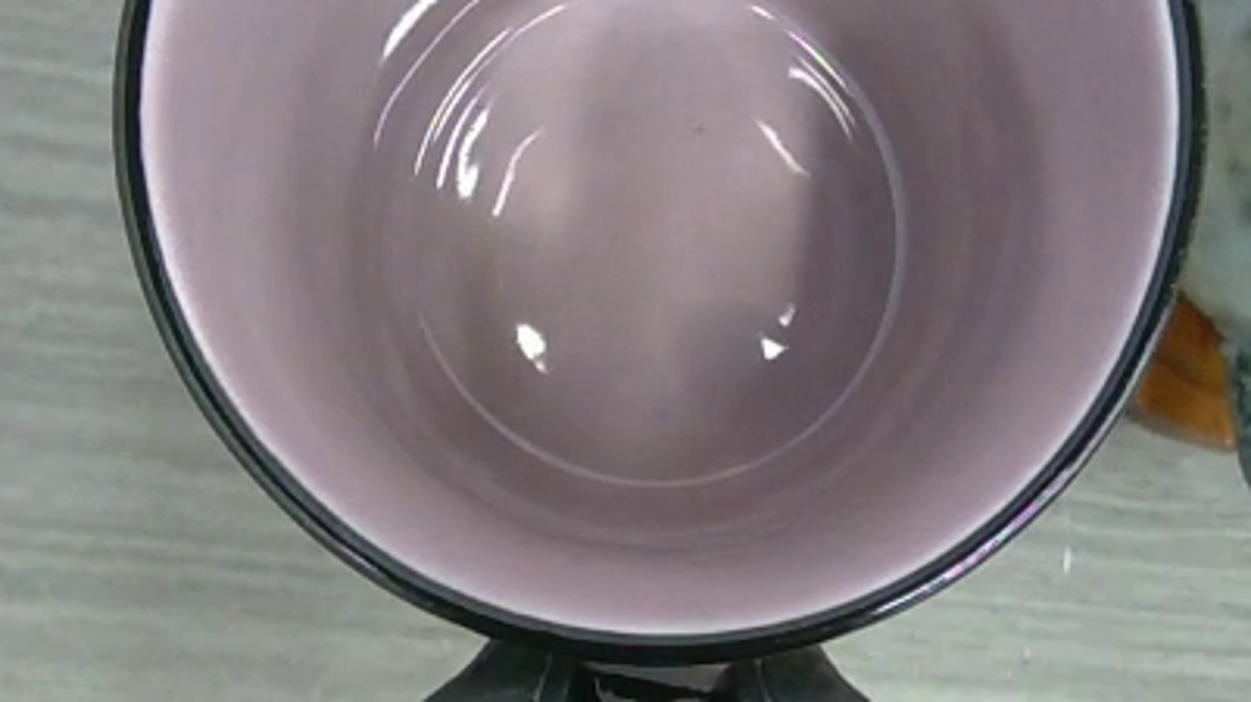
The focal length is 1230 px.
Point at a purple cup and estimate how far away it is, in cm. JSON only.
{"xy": [659, 126], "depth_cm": 14.4}
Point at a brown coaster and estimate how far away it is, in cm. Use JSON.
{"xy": [1180, 397], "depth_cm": 26.9}
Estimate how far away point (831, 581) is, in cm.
10.1
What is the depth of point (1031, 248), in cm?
11.9
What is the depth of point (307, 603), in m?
0.25
